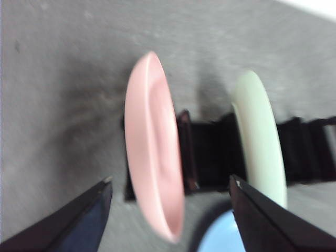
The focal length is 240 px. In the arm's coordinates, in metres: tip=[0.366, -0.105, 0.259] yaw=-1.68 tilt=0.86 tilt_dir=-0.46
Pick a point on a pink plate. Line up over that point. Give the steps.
Pink plate: pixel (153, 147)
Where the gripper would land: (108, 217)
Gap right in the image ≈ 0.007 m
Gap up in the image ≈ 0.041 m
Image right, in the arm's axes = (cos(yaw), sin(yaw)) = (cos(-1.68), sin(-1.68)) = (-0.109, -0.994)
Image up, in the arm's axes = (-sin(yaw), cos(yaw)) = (0.994, -0.109)
Move = gap right · image right + gap up · image up = 0.007 · (-0.109, -0.994) + 0.041 · (0.994, -0.109) = (0.040, -0.011) m
New position = tip + move = (0.366, -0.105) + (0.040, -0.011) = (0.406, -0.116) m
Length of the move = √(0.040² + (-0.011)²) = 0.041 m
Lined up already (within 0.02 m)? 0.041 ≥ 0.02, so no
